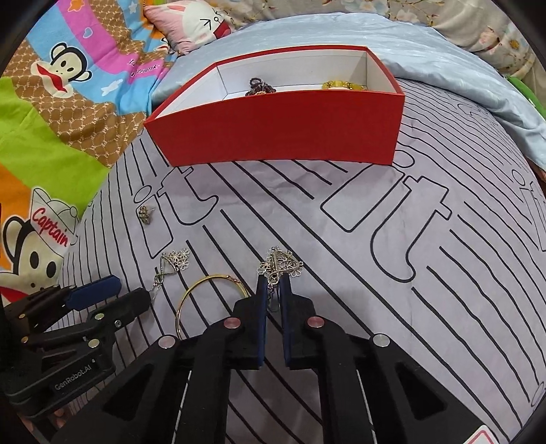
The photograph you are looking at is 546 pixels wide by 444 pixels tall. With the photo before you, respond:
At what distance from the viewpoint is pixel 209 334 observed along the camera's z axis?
7.0 cm

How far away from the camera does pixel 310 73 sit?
240 mm

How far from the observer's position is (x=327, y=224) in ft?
0.458

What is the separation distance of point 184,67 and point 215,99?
0.301 m

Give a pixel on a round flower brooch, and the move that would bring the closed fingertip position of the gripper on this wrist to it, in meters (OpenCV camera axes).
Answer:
(145,214), offset (-0.123, -0.051, 0.045)

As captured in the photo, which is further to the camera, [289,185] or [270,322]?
[289,185]

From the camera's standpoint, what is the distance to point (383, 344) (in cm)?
6.2

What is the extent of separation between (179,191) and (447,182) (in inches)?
9.75

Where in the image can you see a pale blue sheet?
[427,44]

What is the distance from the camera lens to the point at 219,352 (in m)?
0.061

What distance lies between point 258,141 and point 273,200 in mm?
53

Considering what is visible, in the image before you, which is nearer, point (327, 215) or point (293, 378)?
point (293, 378)

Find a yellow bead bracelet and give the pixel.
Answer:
(345, 84)

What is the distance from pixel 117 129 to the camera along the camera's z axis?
339 mm

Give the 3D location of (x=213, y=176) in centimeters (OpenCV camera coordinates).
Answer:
(-5.7, -5.0, 18.9)

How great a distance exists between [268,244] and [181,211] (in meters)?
0.089

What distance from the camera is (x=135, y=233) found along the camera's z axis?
178 millimetres

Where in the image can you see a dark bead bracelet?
[259,87]

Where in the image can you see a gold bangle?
(208, 297)

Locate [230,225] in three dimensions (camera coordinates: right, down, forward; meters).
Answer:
(-0.033, -0.004, 0.156)

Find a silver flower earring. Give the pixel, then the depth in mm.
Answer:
(174, 263), 151 mm

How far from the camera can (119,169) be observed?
0.253m
